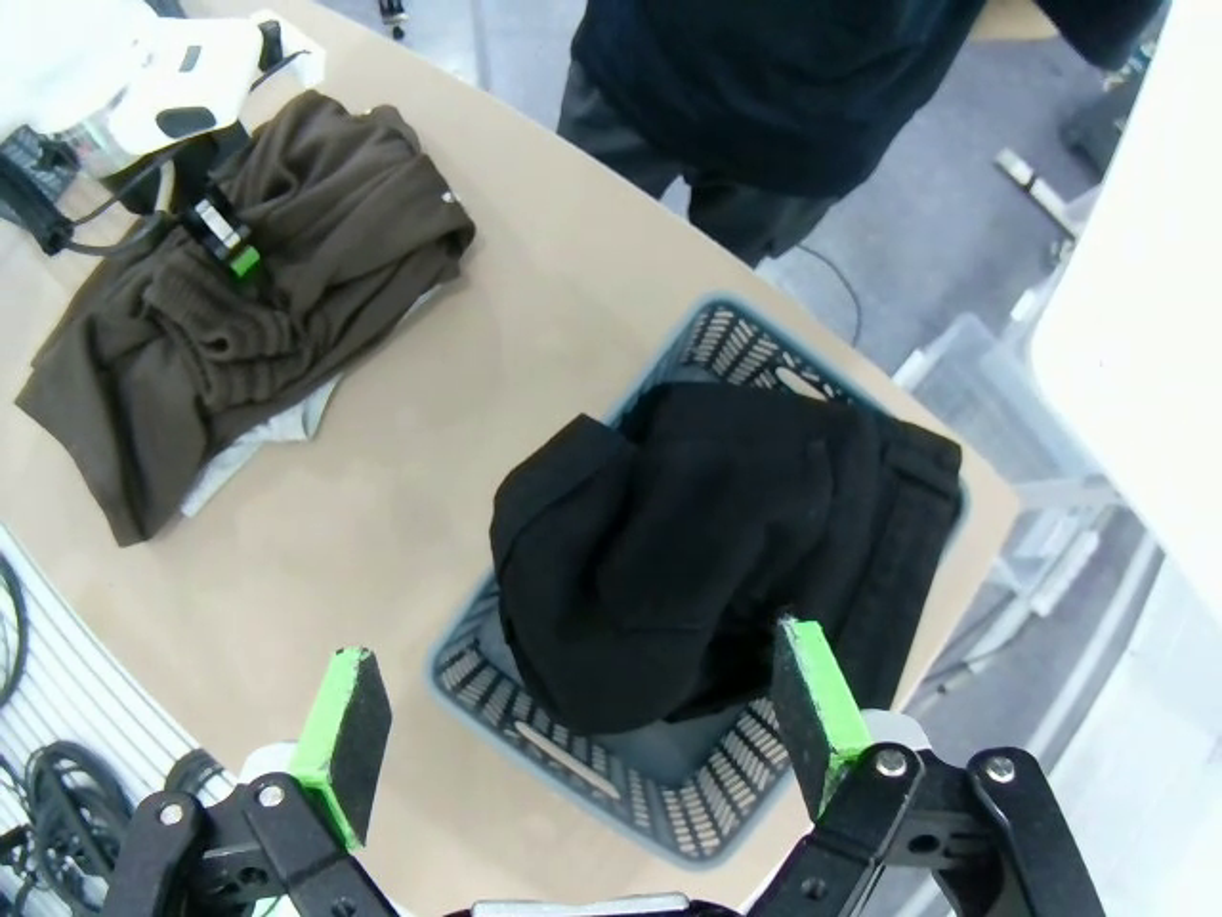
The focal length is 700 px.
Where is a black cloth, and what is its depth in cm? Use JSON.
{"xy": [655, 543], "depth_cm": 35.6}
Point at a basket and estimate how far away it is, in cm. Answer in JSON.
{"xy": [690, 784], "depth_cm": 49.3}
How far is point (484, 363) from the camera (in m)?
0.53
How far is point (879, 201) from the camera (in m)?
1.50
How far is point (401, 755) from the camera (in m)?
0.50
